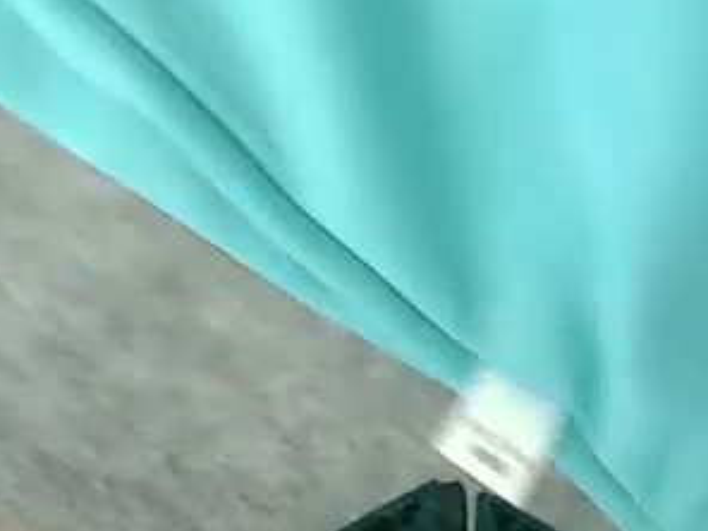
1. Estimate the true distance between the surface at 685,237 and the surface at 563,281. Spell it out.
two centimetres
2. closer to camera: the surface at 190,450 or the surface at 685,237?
the surface at 685,237
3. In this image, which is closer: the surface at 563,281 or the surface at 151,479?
the surface at 563,281
